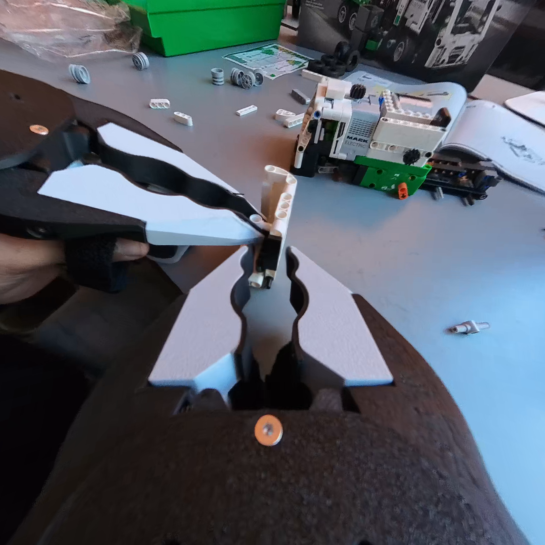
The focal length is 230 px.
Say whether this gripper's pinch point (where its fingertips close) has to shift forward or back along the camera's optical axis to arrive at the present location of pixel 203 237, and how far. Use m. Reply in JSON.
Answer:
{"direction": "back", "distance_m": 0.031}

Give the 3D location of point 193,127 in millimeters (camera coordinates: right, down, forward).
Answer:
(-95, -175, 276)

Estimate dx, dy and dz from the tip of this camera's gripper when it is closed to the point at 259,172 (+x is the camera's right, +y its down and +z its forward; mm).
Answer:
(-13, -90, 88)

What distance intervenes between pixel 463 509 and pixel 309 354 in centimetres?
4.1

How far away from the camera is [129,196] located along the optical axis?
10.7cm

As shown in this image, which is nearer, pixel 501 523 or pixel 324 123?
pixel 501 523

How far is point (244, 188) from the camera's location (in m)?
0.225

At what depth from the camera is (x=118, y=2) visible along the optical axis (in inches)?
14.10

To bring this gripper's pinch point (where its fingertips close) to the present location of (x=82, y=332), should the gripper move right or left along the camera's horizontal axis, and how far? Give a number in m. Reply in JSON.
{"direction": "left", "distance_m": 0.219}

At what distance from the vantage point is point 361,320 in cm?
8.2

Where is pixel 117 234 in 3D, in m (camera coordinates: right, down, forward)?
(-0.073, -0.018, 0.108)

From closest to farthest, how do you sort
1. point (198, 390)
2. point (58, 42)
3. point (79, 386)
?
point (198, 390) → point (79, 386) → point (58, 42)

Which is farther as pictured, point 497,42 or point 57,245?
point 497,42

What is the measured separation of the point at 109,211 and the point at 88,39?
45.9 cm

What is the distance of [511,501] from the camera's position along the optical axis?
11.5 cm

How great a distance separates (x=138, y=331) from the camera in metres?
0.275

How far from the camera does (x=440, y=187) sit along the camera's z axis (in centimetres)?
24.4

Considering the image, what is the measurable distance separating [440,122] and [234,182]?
185 mm

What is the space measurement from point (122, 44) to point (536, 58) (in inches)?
56.91

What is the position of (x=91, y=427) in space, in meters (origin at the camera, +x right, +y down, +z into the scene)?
(-0.042, 0.036, 0.054)

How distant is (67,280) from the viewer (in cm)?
40.8

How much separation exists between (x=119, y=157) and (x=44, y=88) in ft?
0.163

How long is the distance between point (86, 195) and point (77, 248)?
0.028 m

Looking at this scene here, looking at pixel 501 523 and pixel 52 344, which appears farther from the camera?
pixel 52 344

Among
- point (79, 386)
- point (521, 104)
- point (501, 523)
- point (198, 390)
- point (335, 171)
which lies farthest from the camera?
point (521, 104)

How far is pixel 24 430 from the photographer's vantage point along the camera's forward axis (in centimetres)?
14.8

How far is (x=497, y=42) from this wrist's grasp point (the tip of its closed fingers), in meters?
0.549
